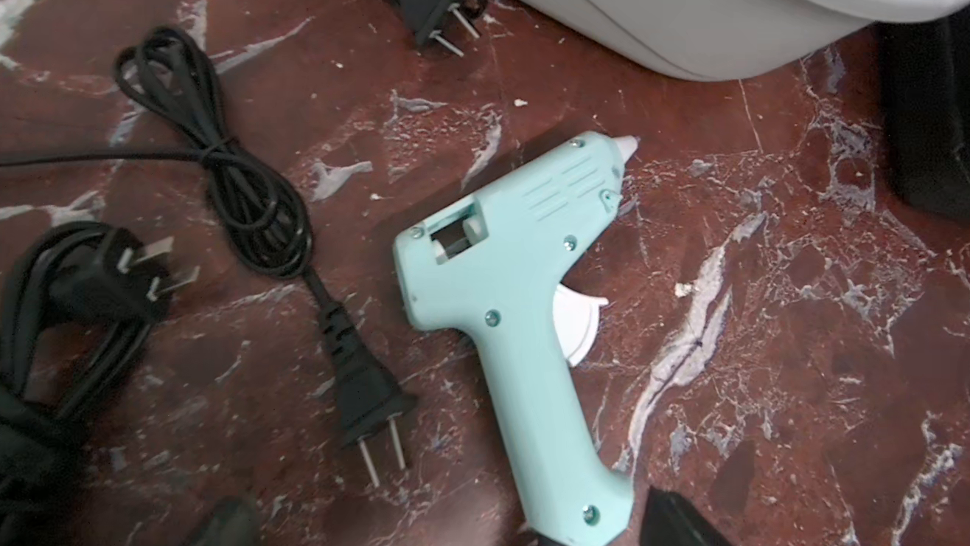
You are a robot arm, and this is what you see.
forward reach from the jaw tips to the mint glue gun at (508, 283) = 8.2 cm
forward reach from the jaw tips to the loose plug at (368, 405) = 5.6 cm
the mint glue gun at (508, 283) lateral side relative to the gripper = right
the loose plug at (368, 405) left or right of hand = left
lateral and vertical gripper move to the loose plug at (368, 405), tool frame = left by 2.6 cm and down by 2.9 cm
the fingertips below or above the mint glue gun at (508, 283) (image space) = below
